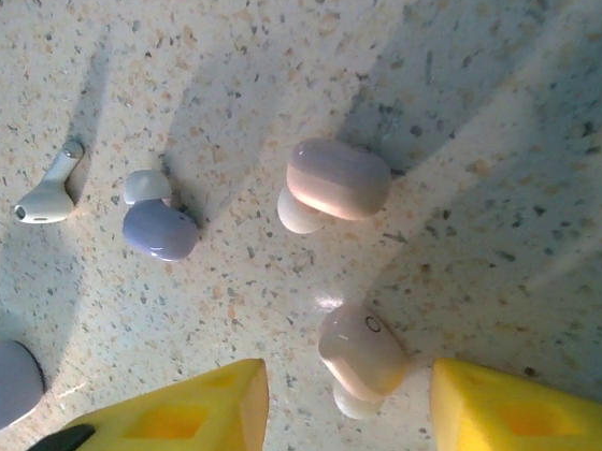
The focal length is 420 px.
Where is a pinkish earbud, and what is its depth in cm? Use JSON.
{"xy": [331, 183], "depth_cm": 7.8}
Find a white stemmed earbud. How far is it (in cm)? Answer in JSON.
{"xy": [45, 201], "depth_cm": 13.9}
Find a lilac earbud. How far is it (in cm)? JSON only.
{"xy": [158, 228], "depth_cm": 11.0}
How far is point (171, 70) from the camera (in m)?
0.110
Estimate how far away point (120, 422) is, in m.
0.065
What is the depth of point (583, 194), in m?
0.071
